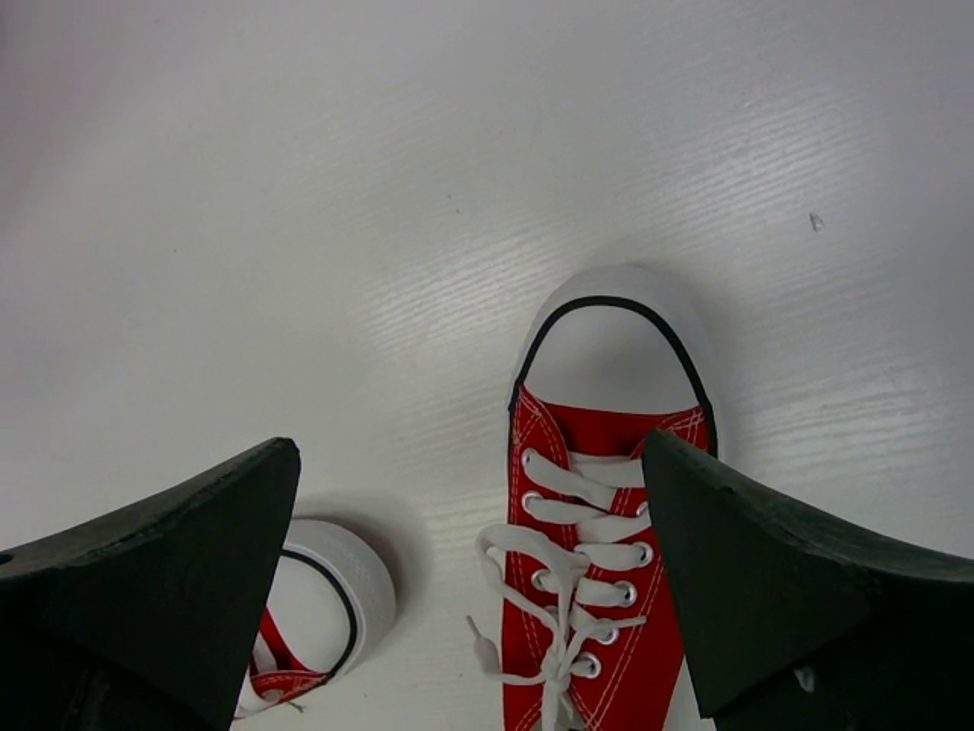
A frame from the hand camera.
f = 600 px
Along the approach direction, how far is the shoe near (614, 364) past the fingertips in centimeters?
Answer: 6.0 cm.
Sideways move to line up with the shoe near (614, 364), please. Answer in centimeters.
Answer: Right: 5.0 cm.
